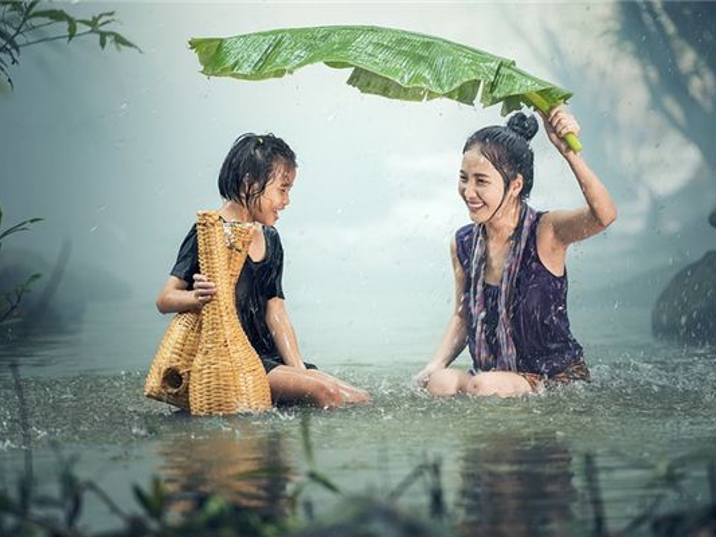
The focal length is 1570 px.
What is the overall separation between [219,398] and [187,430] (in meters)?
0.41

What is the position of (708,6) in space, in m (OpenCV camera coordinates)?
(3.46, -2.59, 15.50)

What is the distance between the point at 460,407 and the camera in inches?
268

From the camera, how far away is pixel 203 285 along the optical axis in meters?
6.72

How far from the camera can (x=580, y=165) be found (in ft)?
23.2

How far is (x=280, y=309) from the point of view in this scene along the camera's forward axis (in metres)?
7.15

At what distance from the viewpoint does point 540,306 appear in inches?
294

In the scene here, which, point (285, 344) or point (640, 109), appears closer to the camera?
point (285, 344)

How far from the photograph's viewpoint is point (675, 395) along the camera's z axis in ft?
24.0

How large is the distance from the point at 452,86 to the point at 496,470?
2454 mm

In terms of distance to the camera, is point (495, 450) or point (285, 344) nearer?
point (495, 450)

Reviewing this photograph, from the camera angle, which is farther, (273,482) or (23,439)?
(23,439)

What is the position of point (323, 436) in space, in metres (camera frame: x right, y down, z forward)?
(-0.13, 0.64, 5.99)

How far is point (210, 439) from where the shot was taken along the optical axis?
5.97m

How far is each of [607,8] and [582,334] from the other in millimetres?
4356

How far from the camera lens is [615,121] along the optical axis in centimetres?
1519

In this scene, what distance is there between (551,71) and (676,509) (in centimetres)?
1081

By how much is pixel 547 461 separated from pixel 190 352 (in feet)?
6.92

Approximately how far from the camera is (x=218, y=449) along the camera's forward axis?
18.7 feet

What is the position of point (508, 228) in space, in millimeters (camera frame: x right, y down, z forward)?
(732, -193, 7632)

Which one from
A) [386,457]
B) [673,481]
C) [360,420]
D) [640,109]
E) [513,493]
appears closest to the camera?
[673,481]

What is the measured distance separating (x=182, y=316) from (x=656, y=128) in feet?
30.6

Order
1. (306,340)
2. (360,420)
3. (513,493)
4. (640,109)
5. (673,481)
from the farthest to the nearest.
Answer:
1. (640,109)
2. (306,340)
3. (360,420)
4. (513,493)
5. (673,481)
